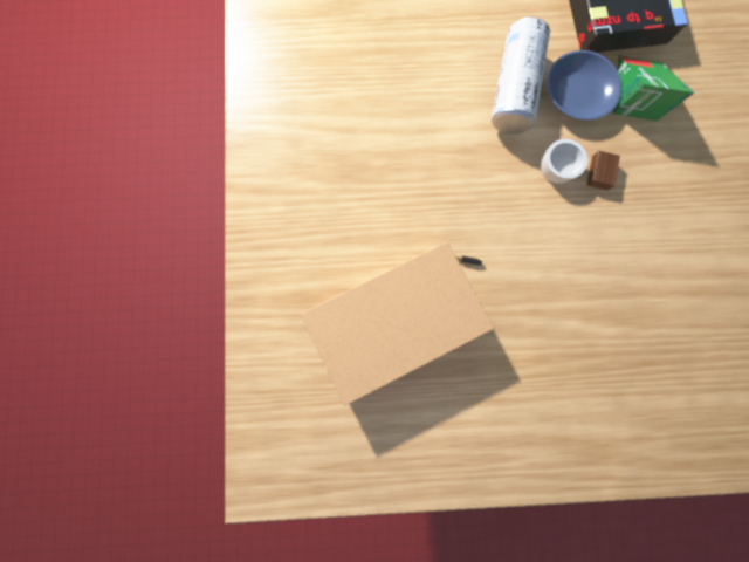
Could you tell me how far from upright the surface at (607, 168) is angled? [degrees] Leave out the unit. 90
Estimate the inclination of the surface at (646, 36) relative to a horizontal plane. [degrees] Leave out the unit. 90
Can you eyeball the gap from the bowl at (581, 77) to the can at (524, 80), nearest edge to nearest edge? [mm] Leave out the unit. 10
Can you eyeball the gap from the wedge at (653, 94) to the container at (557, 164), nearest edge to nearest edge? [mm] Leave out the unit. 84
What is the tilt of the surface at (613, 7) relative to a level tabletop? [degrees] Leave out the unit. 0
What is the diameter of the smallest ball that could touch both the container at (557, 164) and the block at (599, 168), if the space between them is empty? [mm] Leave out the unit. 16
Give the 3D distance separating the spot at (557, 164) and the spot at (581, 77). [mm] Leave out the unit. 131
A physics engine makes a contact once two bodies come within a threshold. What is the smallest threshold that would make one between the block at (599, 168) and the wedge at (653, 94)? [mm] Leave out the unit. 66
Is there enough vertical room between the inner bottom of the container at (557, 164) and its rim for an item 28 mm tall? no
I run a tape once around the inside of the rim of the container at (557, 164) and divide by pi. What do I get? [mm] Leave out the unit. 43
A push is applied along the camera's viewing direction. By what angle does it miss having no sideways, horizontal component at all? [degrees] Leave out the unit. 8
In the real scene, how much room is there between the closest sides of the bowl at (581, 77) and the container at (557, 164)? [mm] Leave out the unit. 35
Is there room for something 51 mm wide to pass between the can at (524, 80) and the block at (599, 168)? yes
